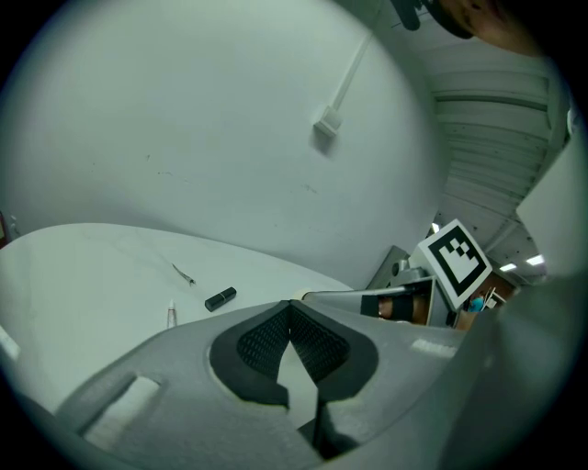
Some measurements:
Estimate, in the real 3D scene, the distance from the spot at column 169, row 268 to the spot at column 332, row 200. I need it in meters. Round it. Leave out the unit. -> 0.64
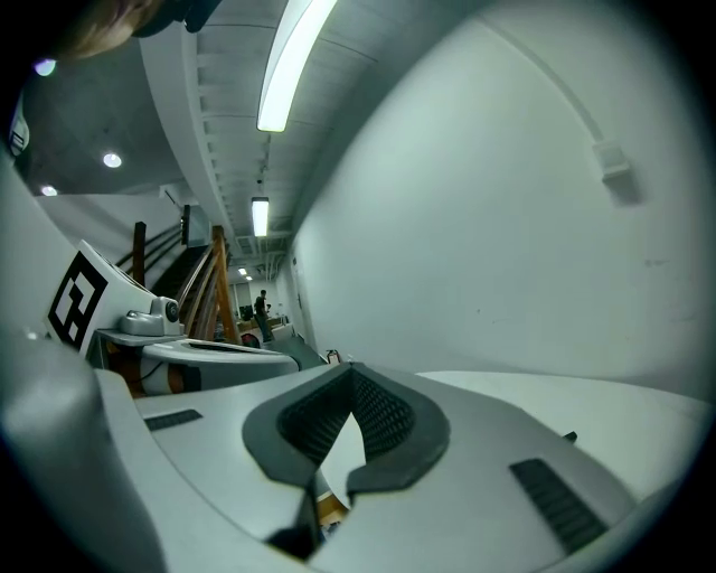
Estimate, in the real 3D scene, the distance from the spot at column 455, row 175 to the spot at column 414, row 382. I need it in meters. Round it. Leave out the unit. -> 0.73
